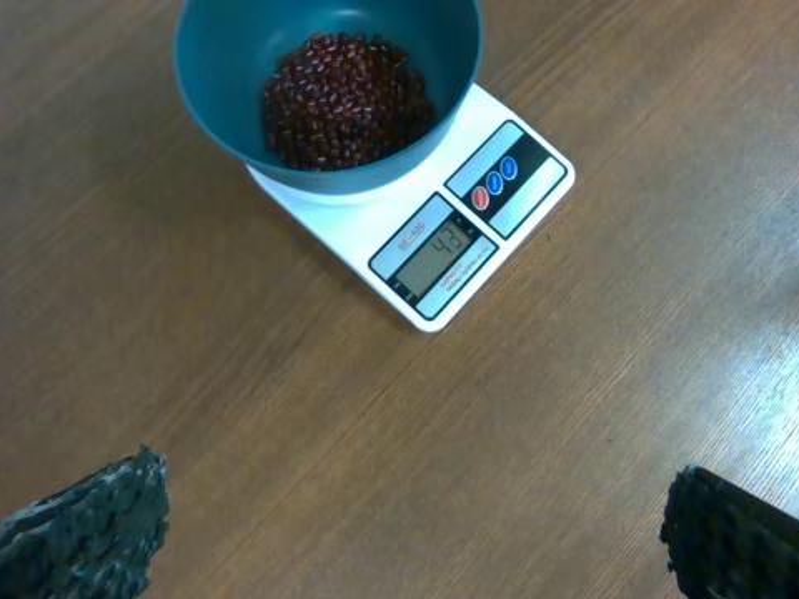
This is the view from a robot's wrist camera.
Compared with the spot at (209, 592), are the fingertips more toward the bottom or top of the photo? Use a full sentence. The fingertips are nearer the top of the photo than the spot at (209, 592).
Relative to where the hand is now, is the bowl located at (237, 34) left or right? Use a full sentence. In the photo, the bowl located at (237, 34) is found to the left of the gripper.
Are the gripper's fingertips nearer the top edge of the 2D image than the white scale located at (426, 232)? No.
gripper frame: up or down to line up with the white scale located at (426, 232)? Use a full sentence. In the end effector's frame, pointing straight at the white scale located at (426, 232) requires the gripper to move down.
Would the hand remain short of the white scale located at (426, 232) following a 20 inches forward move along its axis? No
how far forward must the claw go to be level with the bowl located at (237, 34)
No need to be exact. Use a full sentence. In the pointing direction, the distance still to close between the jaws and the bowl located at (237, 34) is 0.30 meters.
